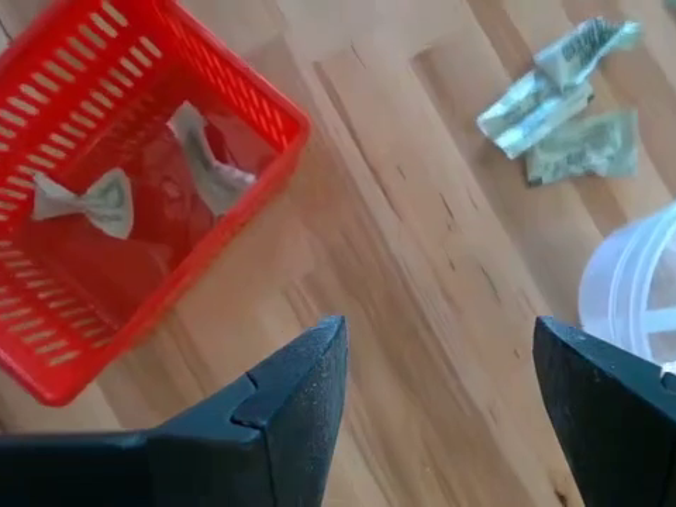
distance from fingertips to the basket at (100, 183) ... 199 mm
